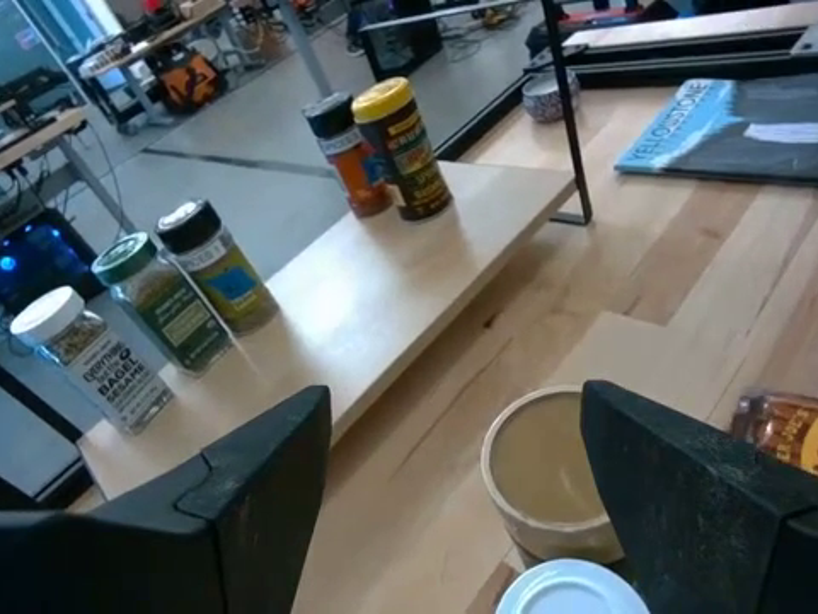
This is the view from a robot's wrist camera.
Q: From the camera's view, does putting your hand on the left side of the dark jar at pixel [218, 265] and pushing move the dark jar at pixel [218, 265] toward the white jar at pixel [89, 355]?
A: No
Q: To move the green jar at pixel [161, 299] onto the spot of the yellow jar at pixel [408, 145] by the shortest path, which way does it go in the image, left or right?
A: Right
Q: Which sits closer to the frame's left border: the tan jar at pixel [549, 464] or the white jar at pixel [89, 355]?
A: The white jar
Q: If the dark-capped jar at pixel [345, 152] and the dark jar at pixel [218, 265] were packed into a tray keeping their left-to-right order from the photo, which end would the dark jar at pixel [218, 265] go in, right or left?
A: Left
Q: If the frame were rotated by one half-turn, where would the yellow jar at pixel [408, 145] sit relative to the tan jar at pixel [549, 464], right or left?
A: Right
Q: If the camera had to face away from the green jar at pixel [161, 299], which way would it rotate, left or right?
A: Right
